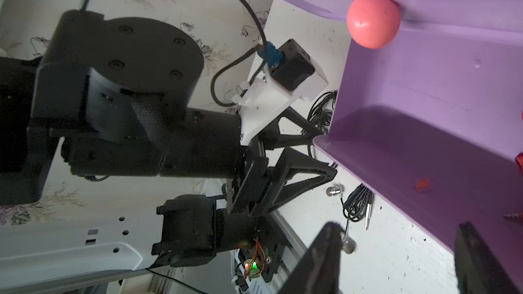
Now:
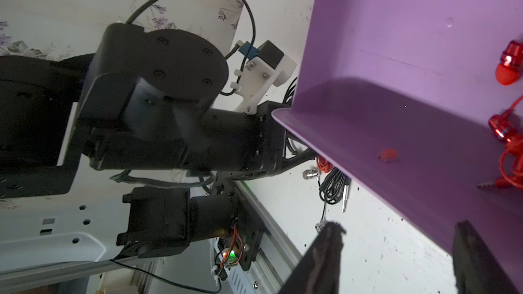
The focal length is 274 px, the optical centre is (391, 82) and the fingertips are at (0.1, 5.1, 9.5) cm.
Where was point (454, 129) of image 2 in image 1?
[482, 162]
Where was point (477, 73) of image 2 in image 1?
[504, 113]
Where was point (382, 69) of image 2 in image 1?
[411, 101]
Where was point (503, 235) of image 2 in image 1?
out of view
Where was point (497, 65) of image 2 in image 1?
out of view
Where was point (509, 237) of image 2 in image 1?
out of view
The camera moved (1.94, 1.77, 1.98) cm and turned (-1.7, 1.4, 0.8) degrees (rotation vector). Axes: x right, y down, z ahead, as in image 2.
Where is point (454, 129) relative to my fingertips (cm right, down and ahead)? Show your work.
In image 1: (482, 162)
Lens distortion: small, but non-square pixels can throw off triangulation
Depth ≈ 17.3 cm
Right of the camera ≈ 3.9 cm
Down from the camera ≈ 2.8 cm
From the fingertips = (right, down, depth) - fingertips = (3.9, 2.8, 17.3) - (0.1, 5.1, 9.5) = (3.8, -2.3, 7.8) cm
Would the fingertips close on that exact spot? no
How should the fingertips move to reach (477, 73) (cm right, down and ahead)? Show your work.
In image 1: (504, 113)
Lens distortion: small, but non-square pixels can throw off triangulation
Depth ≈ 16.7 cm
Right of the camera = (x - centre x) * depth / focal length = (477 - 391) * 16.7 / 274 = 5.2 cm
Down from the camera = (y - centre y) * depth / focal length = (73 - 82) * 16.7 / 274 = -0.5 cm
From the fingertips = (right, down, depth) - fingertips = (5.2, -0.5, 16.7) - (0.1, 5.1, 9.5) = (5.1, -5.6, 7.2) cm
Would the fingertips close on that exact spot? no
